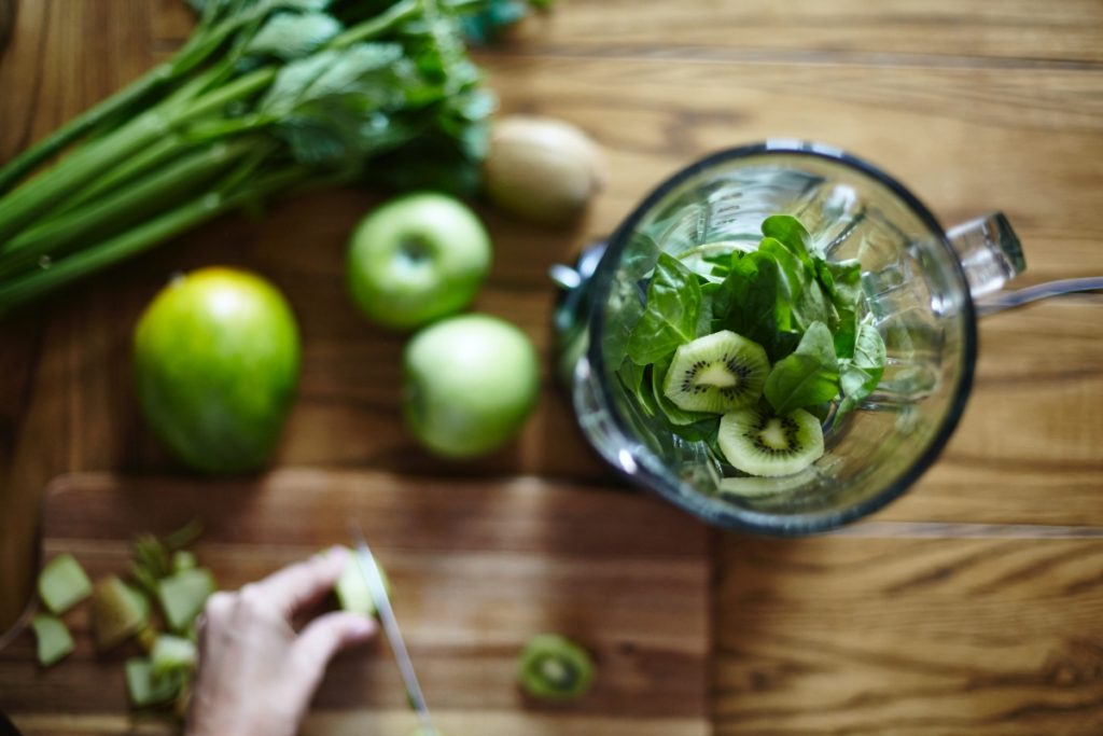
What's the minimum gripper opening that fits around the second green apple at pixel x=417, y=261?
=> I'd say 3.1 inches.
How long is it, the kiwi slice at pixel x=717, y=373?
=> It comes to about 1.7 inches.
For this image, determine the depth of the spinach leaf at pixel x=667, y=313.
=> About 18.5 inches.
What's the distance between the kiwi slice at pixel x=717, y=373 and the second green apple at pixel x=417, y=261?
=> Looks like 9.2 inches.
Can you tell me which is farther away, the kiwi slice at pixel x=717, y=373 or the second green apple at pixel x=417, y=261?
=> The second green apple.
